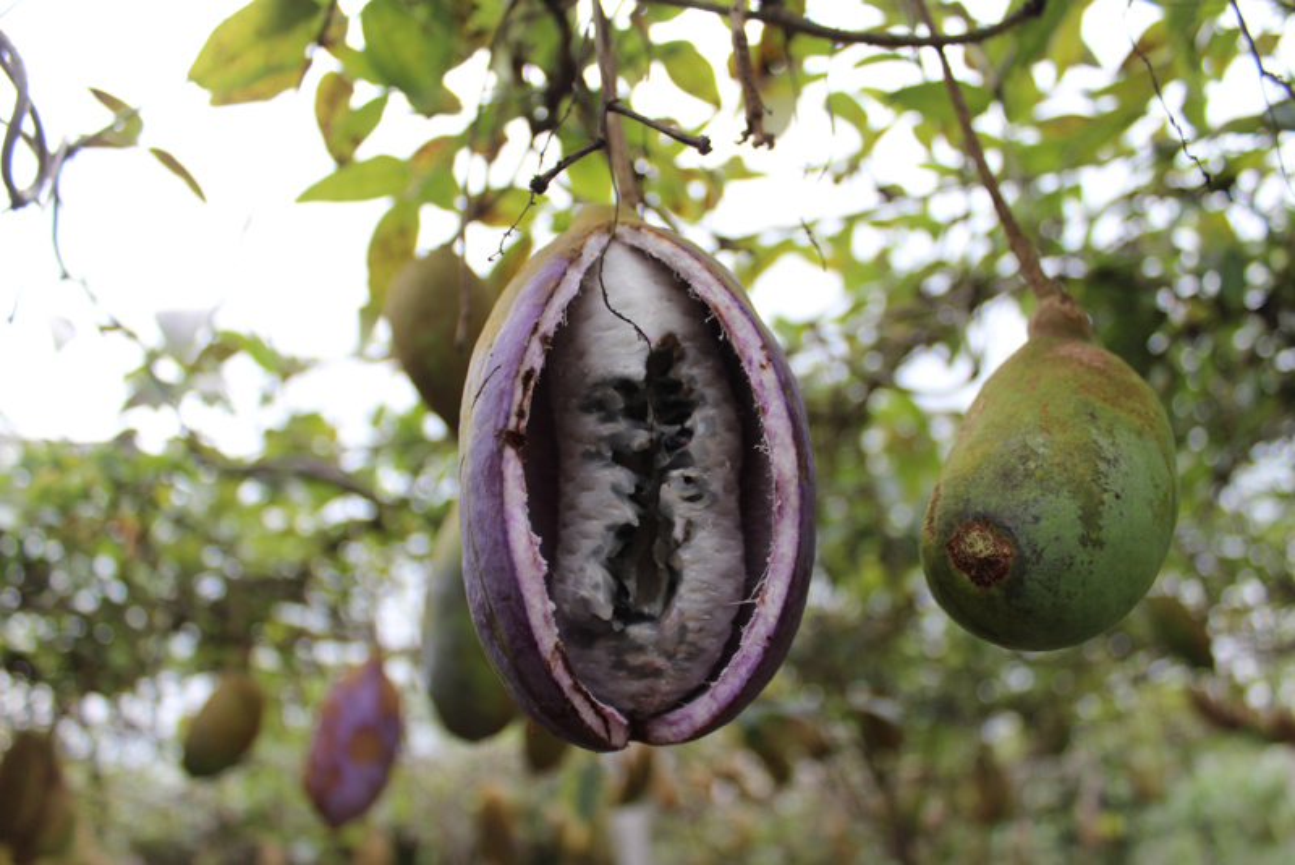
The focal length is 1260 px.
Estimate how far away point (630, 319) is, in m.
0.238
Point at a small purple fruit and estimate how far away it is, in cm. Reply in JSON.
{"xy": [635, 490], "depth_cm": 25.0}
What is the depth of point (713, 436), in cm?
24.6
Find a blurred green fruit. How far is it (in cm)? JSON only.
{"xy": [458, 648], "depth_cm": 37.8}
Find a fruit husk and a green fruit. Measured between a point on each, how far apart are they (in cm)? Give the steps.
Fruit husk: pixel (509, 493), depth ~ 21.3 cm
Green fruit: pixel (1054, 493), depth ~ 23.2 cm
Gap in the image plane ~ 9.8 cm
Depth gap = 23.2 - 21.3 = 1.9 cm
Distance = sqrt(gap in the image plane**2 + depth gap**2) = sqrt(9.8**2 + 1.9**2) = 10.0 cm
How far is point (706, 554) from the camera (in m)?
0.242
